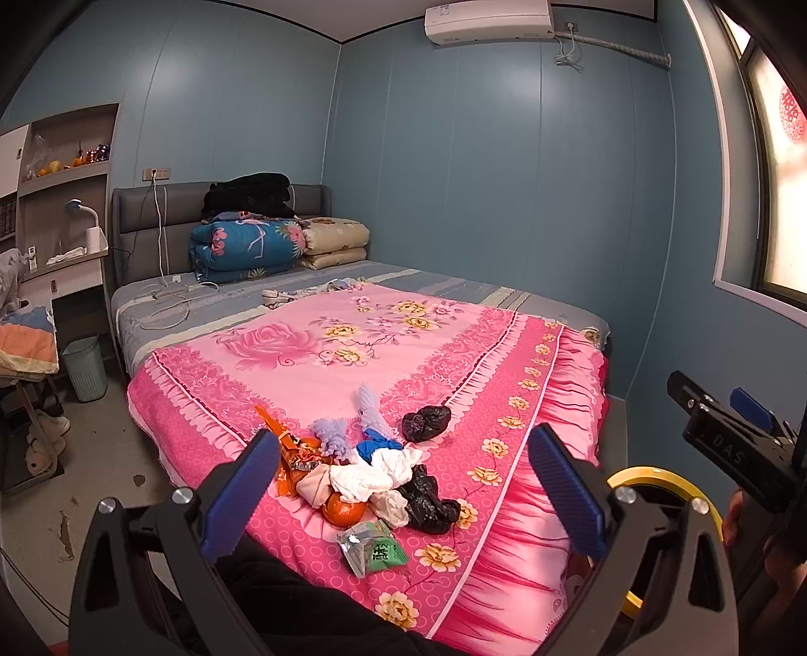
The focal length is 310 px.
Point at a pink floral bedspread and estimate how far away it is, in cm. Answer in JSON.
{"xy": [323, 353], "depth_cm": 82.7}
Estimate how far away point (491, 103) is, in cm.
151.9
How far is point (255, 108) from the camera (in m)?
1.685
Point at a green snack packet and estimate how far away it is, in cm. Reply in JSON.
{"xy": [376, 547], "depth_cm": 29.4}
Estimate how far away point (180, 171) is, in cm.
144.4
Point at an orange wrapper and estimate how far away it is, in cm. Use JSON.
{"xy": [292, 448], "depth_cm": 39.6}
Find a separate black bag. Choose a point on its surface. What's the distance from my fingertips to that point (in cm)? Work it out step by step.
Where the fingertips would meet: pixel (403, 423), depth ≈ 13.1 cm
Separate black bag: pixel (426, 423), depth ≈ 51.8 cm
Ahead = object depth - fingertip depth = 51.8 - 13.1 = 38.7 cm
Right of the fingertips ≈ 4.0 cm
Down from the fingertips ≈ 10.3 cm
Total distance = √(ahead² + right² + down²) = √(38.7² + 4.0² + 10.3²) = 40.2 cm
